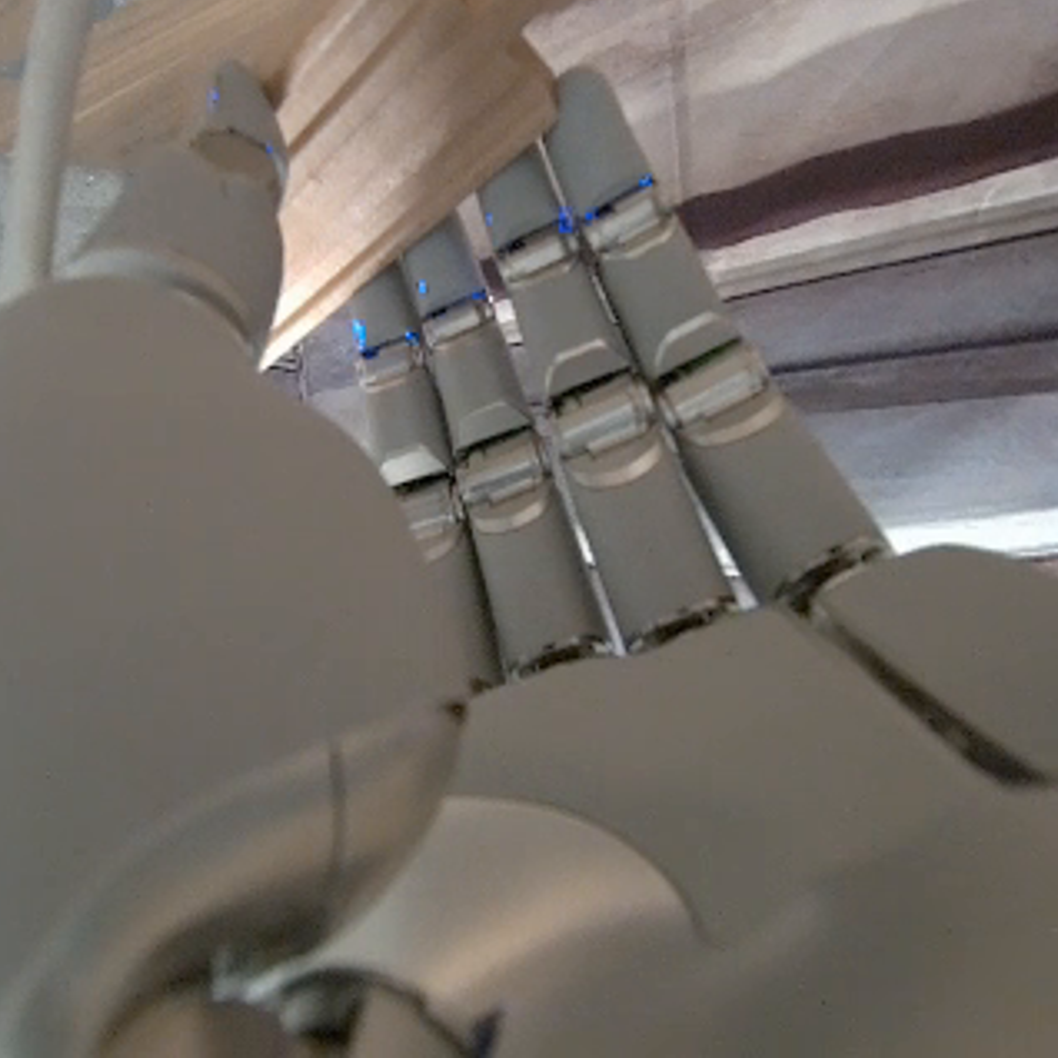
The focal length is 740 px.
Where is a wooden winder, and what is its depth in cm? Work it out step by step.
Location: (394, 64)
Edge pixels: (284, 89), (524, 147)
Span in the image = √((524 − 284)² + (147 − 89)²) = 247 px
Real span ≈ 3.9 cm
Depth = focal length × real span ÷ span in the image = 740 × 3.9 ÷ 247 = 11.7 cm
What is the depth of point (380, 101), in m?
0.116
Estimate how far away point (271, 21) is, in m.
0.524
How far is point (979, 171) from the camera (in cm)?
39.6
